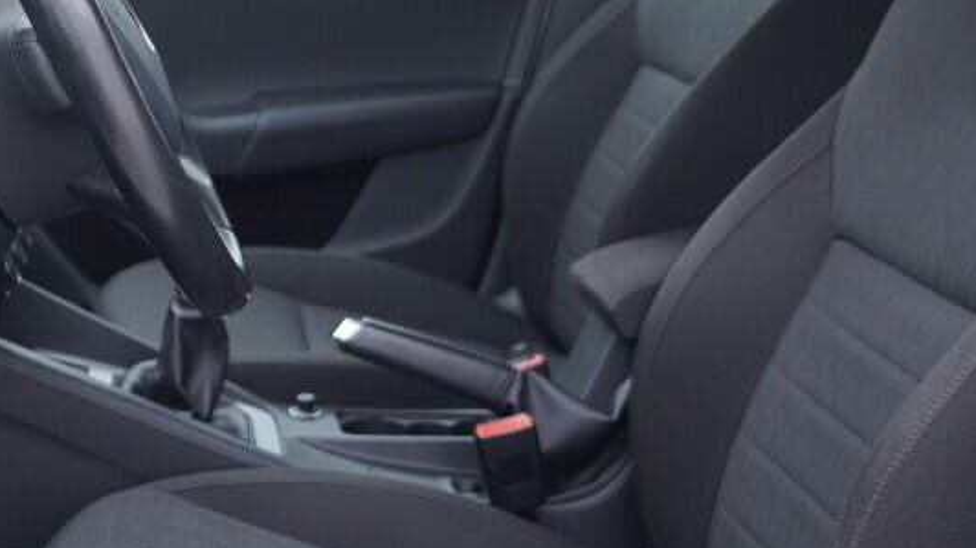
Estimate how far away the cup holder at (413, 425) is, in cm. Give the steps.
Opposite edges: (341, 421), (481, 421)
True span: about 12.0 cm
Apparent span = 481 - 341 = 140 px
Focal length: about 1880 px
Depth = focal length * true span / apparent span = 1880 * 12.0 / 140 = 161.1 cm
